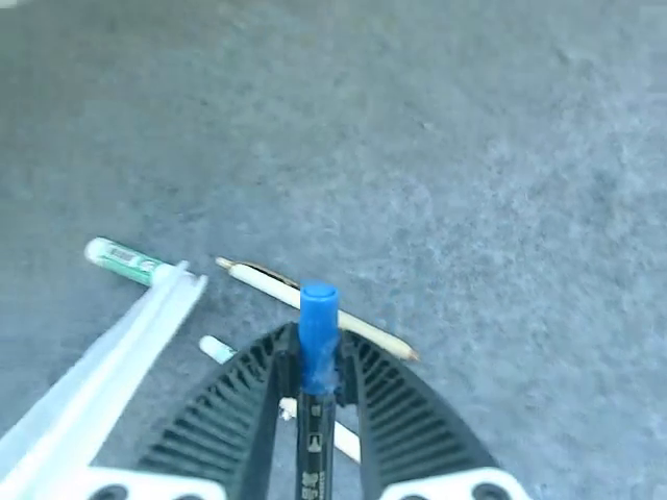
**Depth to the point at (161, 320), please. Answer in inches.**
approximately 12.1in

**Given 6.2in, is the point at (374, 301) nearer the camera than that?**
no

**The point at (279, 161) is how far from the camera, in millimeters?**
approximately 308mm

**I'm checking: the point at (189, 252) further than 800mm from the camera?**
no

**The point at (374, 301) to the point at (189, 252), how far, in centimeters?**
approximately 13.7cm

